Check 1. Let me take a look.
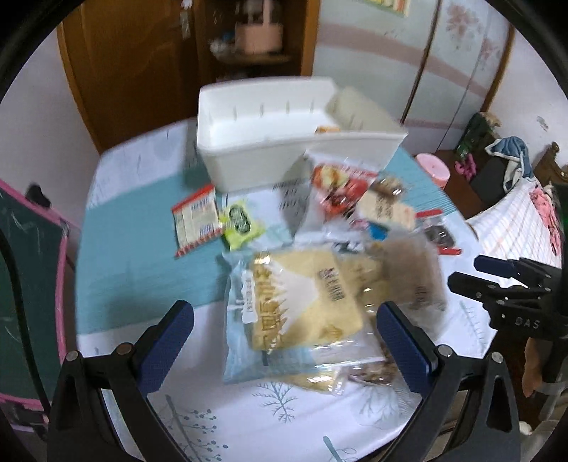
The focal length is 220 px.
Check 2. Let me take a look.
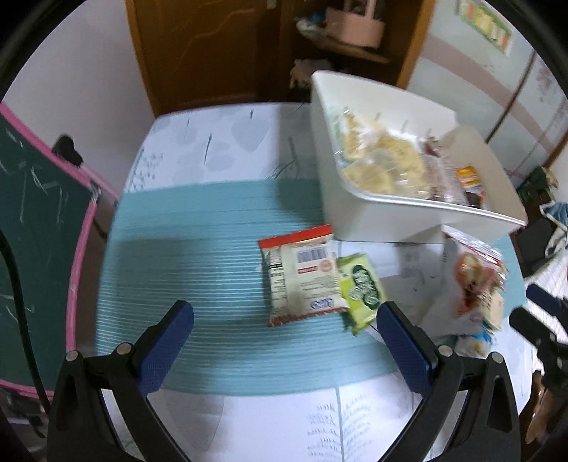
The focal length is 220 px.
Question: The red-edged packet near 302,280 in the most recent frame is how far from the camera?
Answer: Approximately 18.4 cm.

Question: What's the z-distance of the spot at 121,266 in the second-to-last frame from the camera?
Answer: Close to 23.8 cm.

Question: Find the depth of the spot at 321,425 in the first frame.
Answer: Roughly 16.1 cm from the viewpoint.

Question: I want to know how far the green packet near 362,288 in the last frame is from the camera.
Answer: It's about 18.6 cm away.

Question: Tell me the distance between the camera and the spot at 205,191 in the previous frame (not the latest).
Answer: Around 28.0 cm.

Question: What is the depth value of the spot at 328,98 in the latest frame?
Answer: Around 28.6 cm.

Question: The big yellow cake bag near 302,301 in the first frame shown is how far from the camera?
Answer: I'd say 18.4 cm.

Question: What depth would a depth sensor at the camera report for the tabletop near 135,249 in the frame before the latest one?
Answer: It's roughly 25.3 cm from the lens.

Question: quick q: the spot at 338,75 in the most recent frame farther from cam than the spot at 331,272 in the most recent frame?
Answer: Yes.

